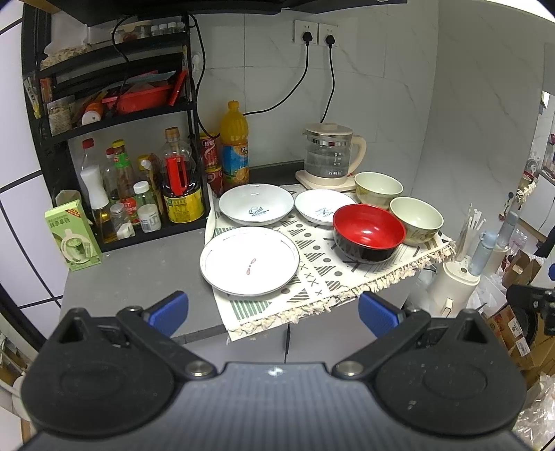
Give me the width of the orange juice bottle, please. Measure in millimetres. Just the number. 73
